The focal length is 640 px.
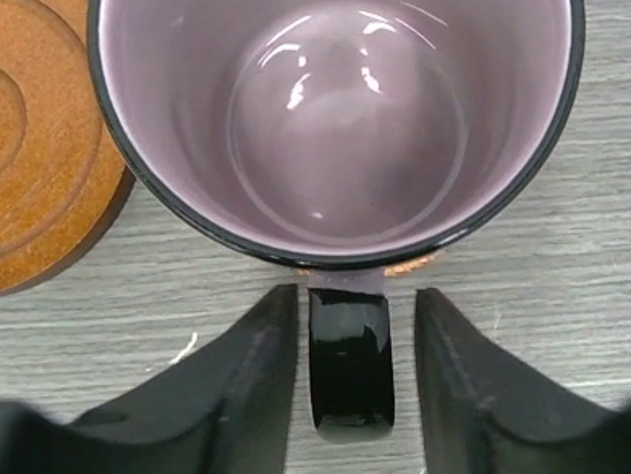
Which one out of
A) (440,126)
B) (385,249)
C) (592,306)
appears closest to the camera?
(385,249)

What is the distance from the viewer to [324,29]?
15.9cm

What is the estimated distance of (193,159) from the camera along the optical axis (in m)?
0.135

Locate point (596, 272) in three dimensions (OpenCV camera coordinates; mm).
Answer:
(89, 11, 195)

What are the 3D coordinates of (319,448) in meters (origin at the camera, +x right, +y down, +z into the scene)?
(0.001, 0.065, 0.196)

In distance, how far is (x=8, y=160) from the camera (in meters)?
0.205

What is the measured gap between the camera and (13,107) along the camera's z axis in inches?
8.15

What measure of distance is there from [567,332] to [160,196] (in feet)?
0.457

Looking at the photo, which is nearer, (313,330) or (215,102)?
(313,330)

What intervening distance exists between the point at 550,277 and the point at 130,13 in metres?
0.143

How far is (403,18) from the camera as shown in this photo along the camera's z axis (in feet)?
0.510

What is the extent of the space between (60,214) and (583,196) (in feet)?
0.534

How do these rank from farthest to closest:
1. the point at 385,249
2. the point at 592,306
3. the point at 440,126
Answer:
the point at 592,306, the point at 440,126, the point at 385,249

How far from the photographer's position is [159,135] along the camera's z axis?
0.123 meters

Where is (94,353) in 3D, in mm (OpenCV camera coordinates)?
(-68, 36, 203)

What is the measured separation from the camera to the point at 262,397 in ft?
0.358

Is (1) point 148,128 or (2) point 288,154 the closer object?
(1) point 148,128

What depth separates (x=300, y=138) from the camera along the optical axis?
0.531ft

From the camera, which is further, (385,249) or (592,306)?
(592,306)

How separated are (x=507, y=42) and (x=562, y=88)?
0.028m

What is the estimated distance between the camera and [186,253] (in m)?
0.204

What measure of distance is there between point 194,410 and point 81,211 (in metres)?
0.133

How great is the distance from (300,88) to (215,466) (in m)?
0.107
